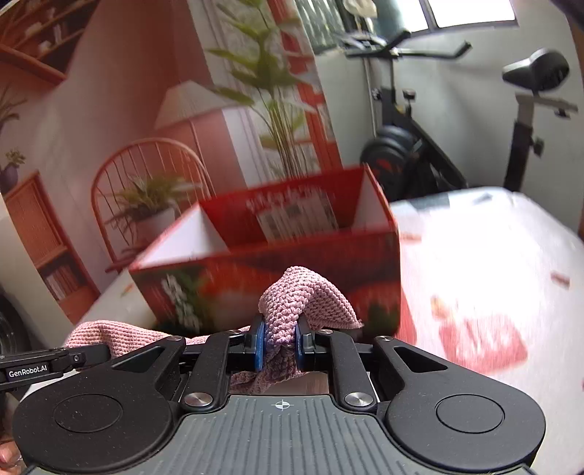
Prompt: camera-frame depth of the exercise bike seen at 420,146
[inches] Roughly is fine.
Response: 34

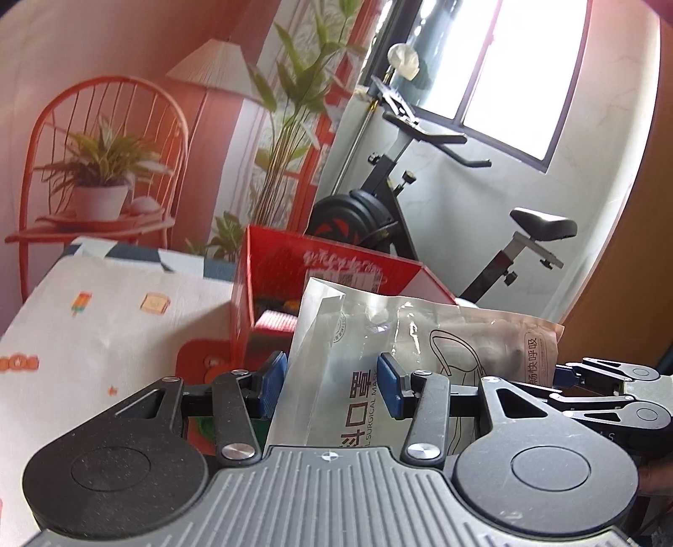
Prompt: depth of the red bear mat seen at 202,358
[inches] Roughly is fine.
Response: 14

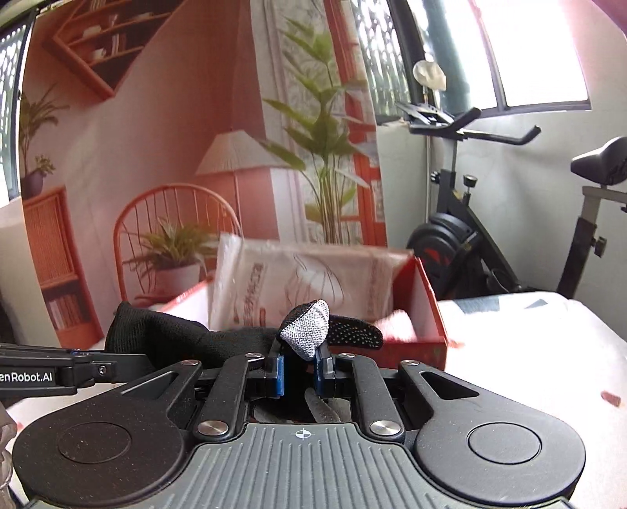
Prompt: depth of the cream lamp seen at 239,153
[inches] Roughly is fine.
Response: 32

